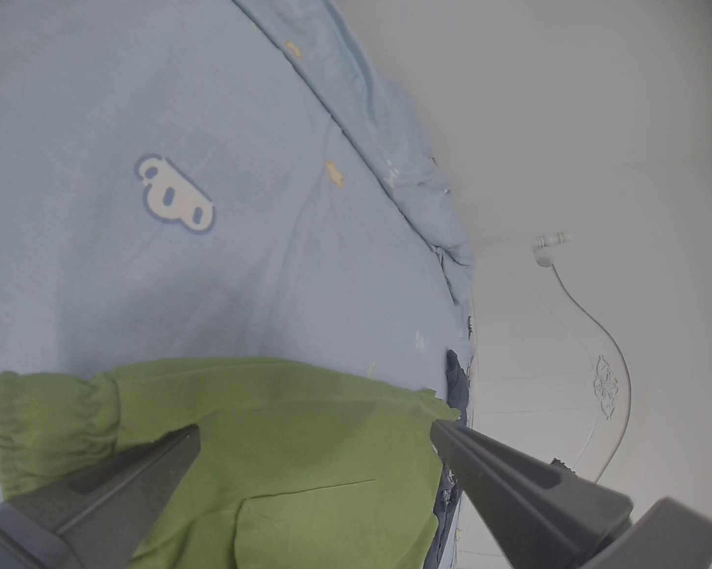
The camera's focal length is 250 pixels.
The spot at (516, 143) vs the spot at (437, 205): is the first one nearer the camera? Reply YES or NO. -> NO
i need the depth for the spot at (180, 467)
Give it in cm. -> 6.0 centimetres
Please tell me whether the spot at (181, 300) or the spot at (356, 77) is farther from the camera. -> the spot at (356, 77)
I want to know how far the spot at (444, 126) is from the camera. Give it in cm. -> 124.6 centimetres
